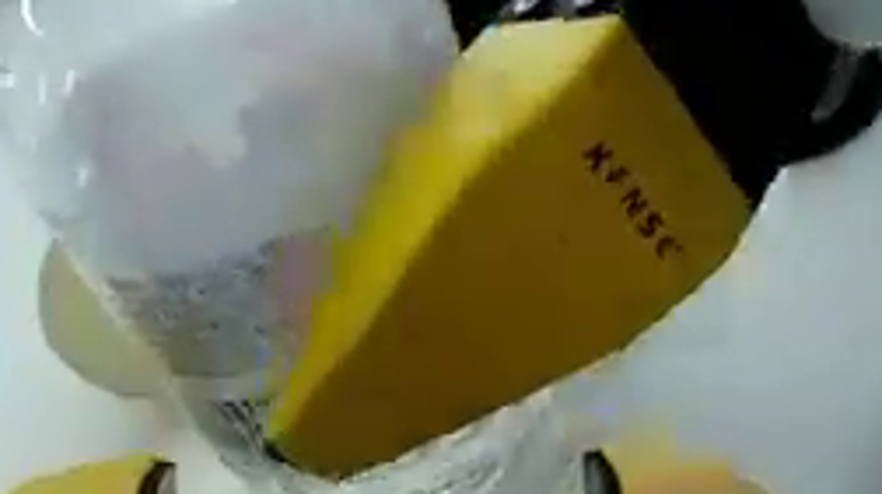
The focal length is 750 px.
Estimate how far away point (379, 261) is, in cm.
6.7
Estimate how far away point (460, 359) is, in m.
0.07
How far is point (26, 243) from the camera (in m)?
0.32
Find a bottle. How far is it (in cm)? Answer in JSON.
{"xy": [208, 12], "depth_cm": 6.3}
